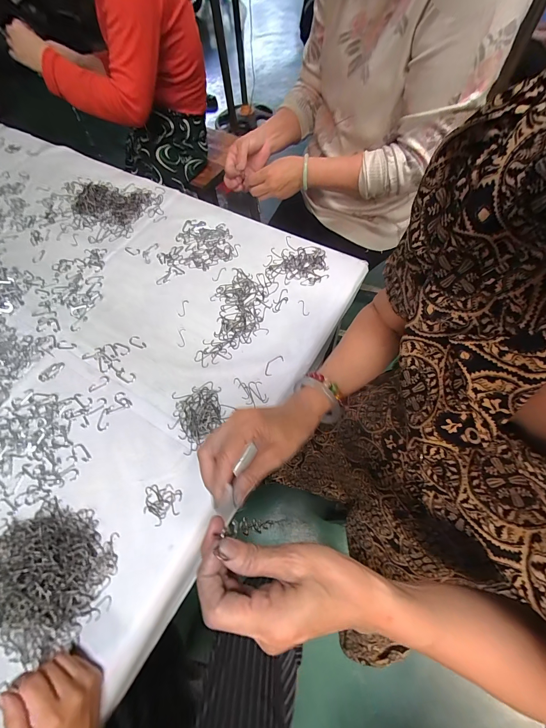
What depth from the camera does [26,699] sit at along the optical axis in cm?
28.8

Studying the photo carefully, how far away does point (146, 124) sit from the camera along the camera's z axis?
2.641ft

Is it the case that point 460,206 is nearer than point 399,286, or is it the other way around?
point 460,206

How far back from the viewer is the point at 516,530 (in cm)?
23.3

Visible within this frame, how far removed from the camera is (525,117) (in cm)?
16.5

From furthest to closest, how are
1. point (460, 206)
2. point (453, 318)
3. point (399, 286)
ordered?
point (399, 286) > point (453, 318) > point (460, 206)

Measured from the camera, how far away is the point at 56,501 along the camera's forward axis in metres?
0.432

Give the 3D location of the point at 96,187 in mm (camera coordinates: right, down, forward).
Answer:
(-404, -404, 686)

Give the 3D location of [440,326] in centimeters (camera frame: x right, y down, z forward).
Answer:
(14.4, -3.2, 25.9)

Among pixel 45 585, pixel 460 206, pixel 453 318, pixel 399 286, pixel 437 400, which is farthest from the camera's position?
pixel 45 585

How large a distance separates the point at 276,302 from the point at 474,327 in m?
0.371

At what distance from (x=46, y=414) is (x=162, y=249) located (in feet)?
1.260

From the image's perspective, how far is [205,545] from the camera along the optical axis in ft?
0.722

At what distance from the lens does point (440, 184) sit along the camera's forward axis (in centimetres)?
21.7

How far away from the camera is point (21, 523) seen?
41.7cm

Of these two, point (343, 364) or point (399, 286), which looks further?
point (343, 364)

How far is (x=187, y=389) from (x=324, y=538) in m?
0.874

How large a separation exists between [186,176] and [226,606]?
1.088 metres

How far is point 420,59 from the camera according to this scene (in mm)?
434

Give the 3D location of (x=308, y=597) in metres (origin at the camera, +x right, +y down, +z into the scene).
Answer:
(0.022, 0.147, 0.189)

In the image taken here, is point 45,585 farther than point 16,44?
No

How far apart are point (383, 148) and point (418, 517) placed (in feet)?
1.971

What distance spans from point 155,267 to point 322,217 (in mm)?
426
